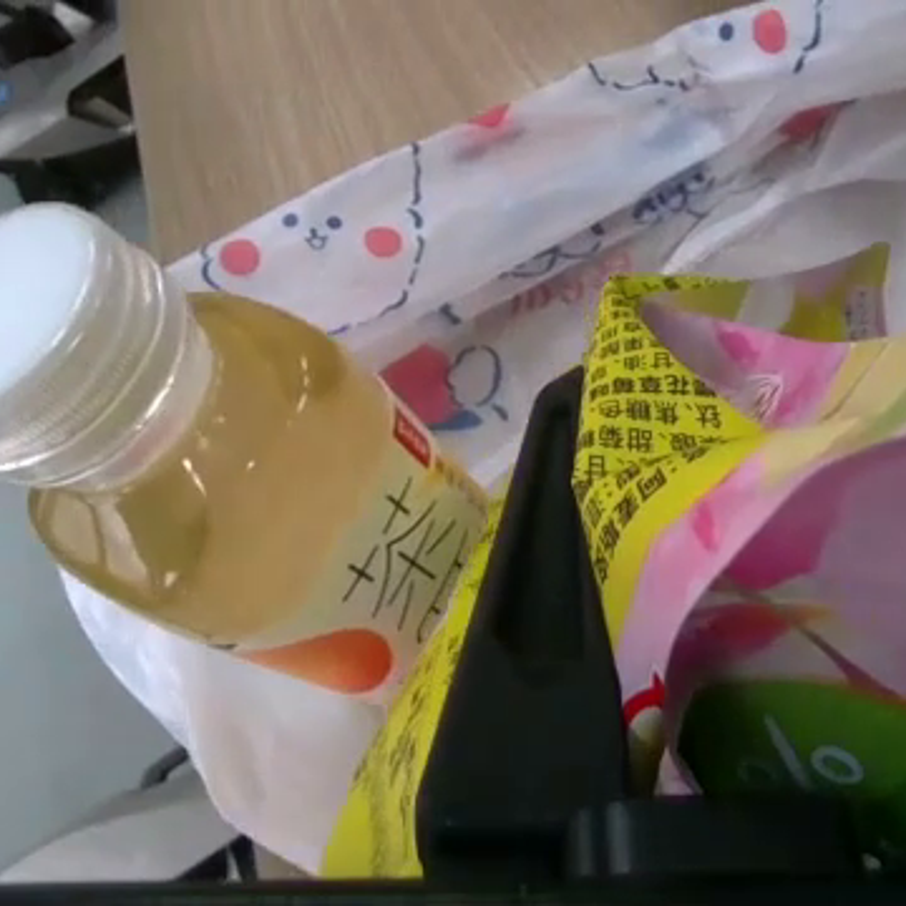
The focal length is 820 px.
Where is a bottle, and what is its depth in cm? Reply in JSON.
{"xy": [255, 504], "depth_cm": 14.1}
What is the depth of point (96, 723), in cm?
113.9
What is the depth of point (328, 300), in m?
0.270
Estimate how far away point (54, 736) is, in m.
1.152
